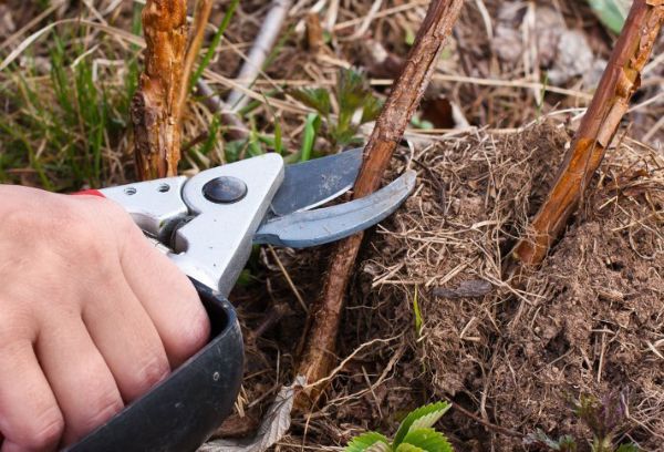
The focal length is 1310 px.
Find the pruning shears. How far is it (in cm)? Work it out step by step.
Pixel: (217, 262)
Opposite edges: (117, 448), (356, 149)
Size in the image = sqrt((356 - 117)**2 + (448 - 149)**2) = 383 px
Real size ~ 13.6 cm
Depth = focal length * real size / size in the image = 1310 * 13.6 / 383 = 46.5 cm
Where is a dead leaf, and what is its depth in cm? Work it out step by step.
Pixel: (465, 289)
Opposite edges: (432, 294), (493, 286)
Size in the image = sqrt((493 - 432)**2 + (294 - 286)**2) = 62 px
Real size ~ 2.2 cm
Depth = focal length * real size / size in the image = 1310 * 2.2 / 62 = 46.5 cm
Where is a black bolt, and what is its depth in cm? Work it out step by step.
Pixel: (225, 189)
Opposite edges: (203, 191), (246, 188)
Size in the image = sqrt((246 - 203)**2 + (191 - 188)**2) = 43 px
Real size ~ 1.6 cm
Depth = focal length * real size / size in the image = 1310 * 1.6 / 43 = 48.7 cm
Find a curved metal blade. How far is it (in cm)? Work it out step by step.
Pixel: (335, 217)
Opposite edges: (255, 243), (414, 187)
Size in the image = sqrt((414 - 255)**2 + (243 - 187)**2) = 169 px
Real size ~ 6.2 cm
Depth = focal length * real size / size in the image = 1310 * 6.2 / 169 = 48.1 cm
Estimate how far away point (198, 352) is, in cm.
40.9
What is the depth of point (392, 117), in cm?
49.6
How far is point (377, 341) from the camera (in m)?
0.493
